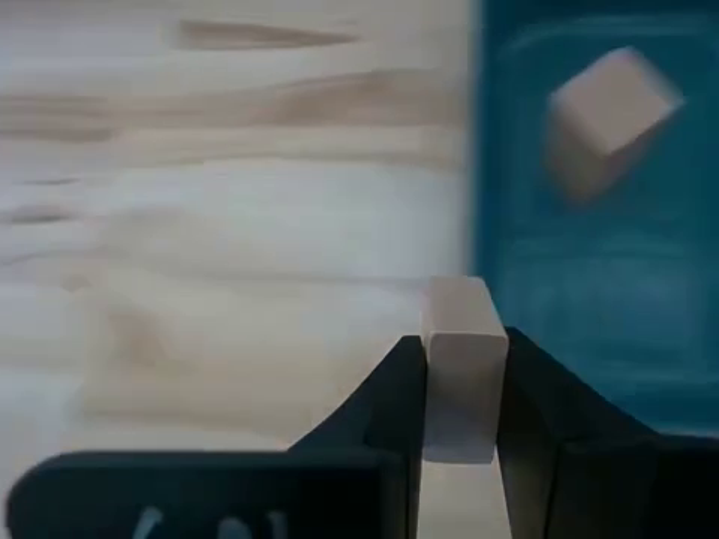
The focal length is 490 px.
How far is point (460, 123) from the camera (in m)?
0.24
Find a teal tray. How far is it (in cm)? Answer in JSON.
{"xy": [620, 285], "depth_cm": 21.6}
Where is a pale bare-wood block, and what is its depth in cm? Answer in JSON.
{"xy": [459, 318], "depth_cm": 9.5}
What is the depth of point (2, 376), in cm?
25.5
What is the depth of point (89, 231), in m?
0.27
